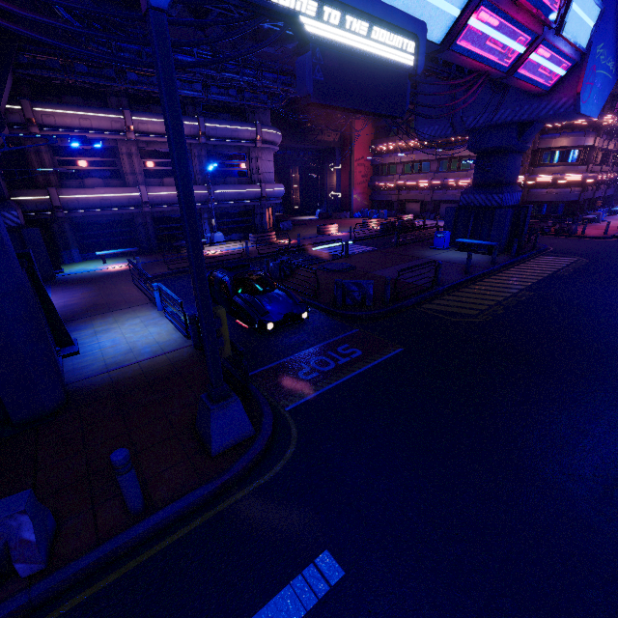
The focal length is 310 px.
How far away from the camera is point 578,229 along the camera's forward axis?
28.0 meters

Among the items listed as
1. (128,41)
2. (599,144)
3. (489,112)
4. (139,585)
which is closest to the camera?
(139,585)

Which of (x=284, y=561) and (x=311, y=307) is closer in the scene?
(x=284, y=561)

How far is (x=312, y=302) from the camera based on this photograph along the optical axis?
12.4 meters

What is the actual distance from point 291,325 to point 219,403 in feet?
18.3

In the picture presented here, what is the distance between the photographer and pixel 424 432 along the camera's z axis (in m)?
6.00

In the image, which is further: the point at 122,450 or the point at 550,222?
the point at 550,222

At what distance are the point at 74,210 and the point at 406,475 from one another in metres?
24.5

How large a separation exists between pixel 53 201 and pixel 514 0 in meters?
24.3

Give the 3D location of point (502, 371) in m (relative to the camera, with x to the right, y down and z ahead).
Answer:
(4.91, 1.58, 7.83)

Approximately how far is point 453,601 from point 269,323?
701cm

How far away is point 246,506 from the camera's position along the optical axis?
4703 millimetres

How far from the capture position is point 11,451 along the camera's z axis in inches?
221

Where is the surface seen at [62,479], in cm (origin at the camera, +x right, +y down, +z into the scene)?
(-401, 277, 503)

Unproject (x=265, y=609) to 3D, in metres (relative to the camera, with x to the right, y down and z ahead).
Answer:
(-0.50, 3.45, 3.54)

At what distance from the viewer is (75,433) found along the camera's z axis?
19.7 feet

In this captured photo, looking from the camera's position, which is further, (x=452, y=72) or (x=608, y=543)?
(x=452, y=72)

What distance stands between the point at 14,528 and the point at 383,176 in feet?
153

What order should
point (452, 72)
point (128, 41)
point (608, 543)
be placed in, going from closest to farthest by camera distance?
point (608, 543), point (128, 41), point (452, 72)

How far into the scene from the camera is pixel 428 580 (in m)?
3.75

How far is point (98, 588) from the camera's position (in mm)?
3783

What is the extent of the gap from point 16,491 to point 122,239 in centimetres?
2191

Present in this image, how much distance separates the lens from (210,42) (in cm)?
613
